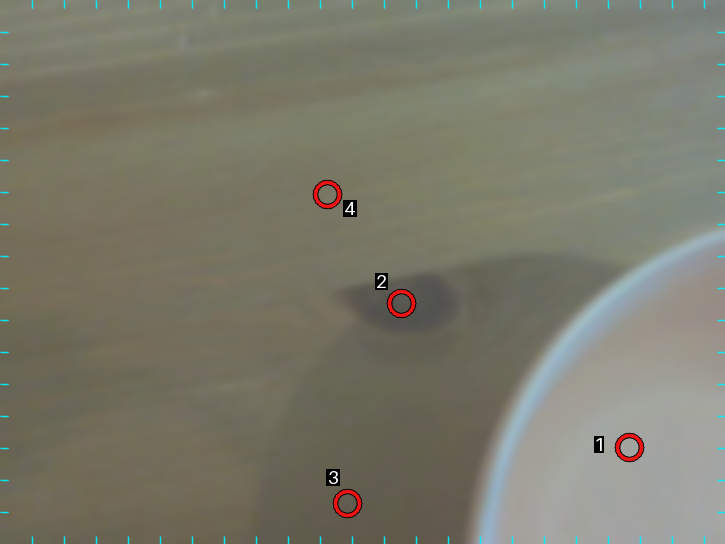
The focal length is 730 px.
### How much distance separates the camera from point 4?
Around 17.4 cm.

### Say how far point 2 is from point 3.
Around 4.6 cm.

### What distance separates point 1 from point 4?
Around 9.0 cm.

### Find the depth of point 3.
Around 16.0 cm.

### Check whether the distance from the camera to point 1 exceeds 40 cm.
Nope.

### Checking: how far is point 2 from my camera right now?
Around 17.0 cm.

